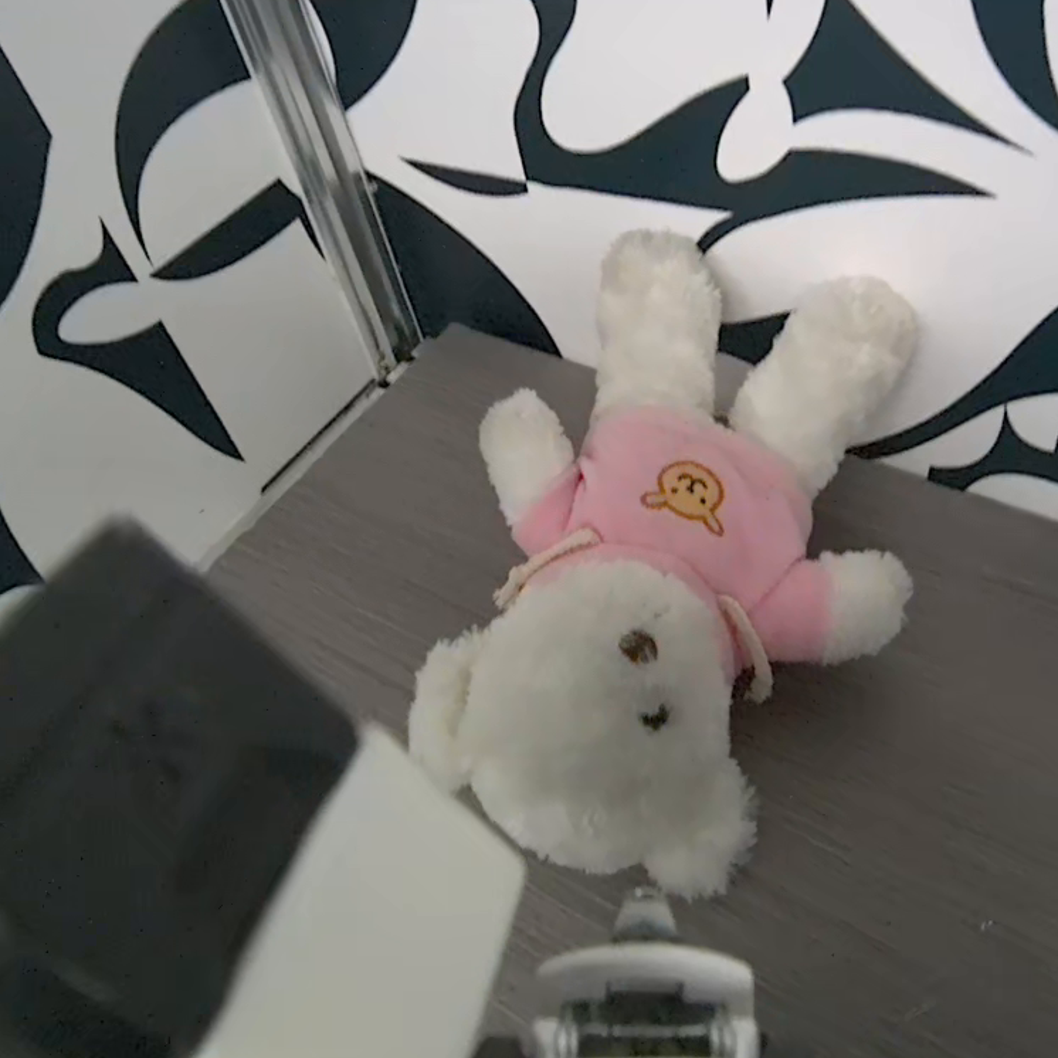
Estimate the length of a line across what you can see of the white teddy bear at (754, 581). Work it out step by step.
Physical size ≈ 19.0 cm
Endpoints: (506, 519), (902, 619)
Apparent size = sqrt((902 - 506)^2 + (619 - 519)^2) = 408 px
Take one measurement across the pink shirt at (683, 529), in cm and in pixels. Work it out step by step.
Physical size ≈ 13.4 cm
Endpoints: (559, 480), (829, 587)
Apparent size = sqrt((829 - 559)^2 + (587 - 480)^2) = 290 px
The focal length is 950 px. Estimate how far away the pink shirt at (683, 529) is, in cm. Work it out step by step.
Distance from the camera = focal length * physical size / apparent size = 950 * 13.4 / 290 = 43.9 cm
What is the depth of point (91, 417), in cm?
57.4
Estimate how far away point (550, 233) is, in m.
0.601
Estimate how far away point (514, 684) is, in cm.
38.2
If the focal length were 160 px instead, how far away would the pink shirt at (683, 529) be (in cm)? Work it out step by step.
Distance from the camera = focal length * physical size / apparent size = 160 * 13.4 / 290 = 7.4 cm
